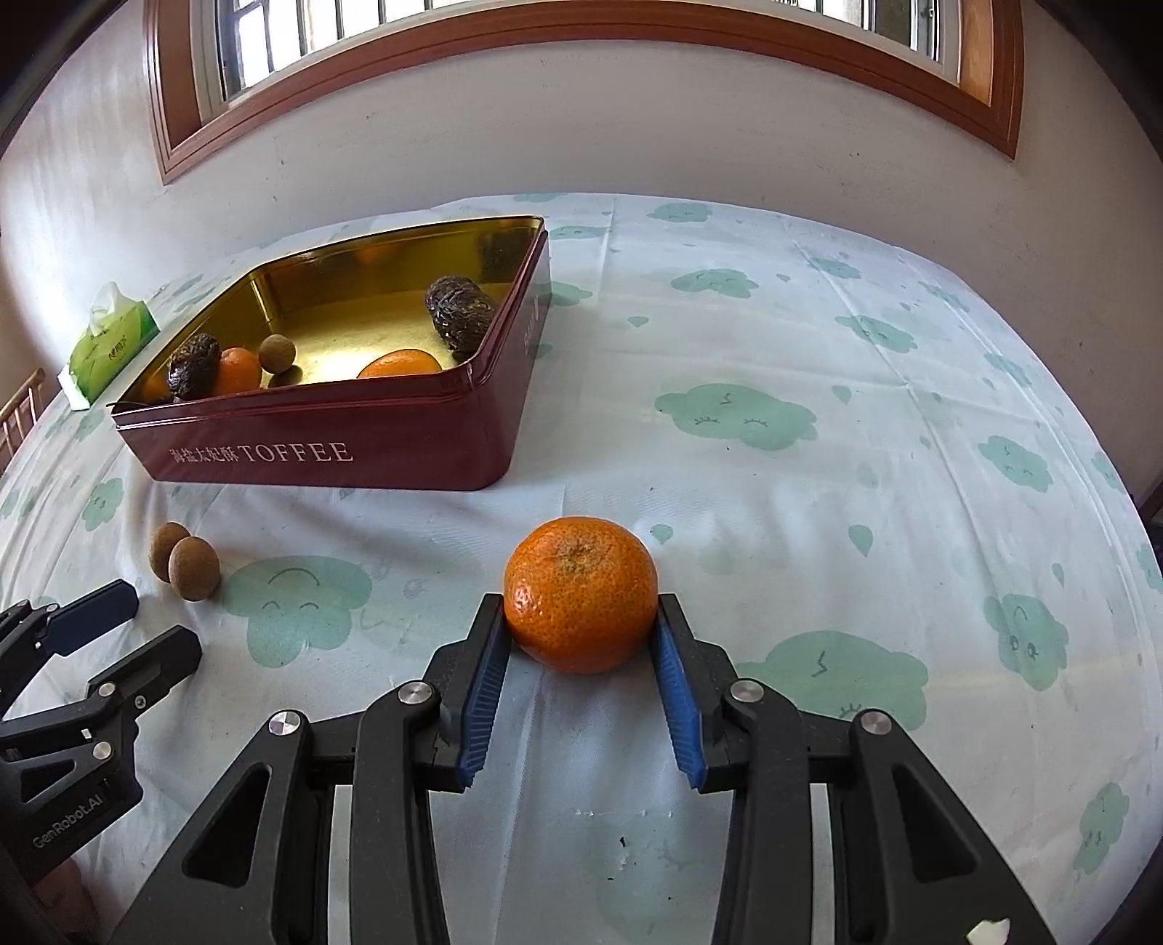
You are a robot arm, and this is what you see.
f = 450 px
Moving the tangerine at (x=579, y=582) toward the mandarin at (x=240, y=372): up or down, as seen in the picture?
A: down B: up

B

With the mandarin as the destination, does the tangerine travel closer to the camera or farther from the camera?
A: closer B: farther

B

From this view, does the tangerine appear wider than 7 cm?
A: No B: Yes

A

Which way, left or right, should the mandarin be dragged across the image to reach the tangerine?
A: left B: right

B

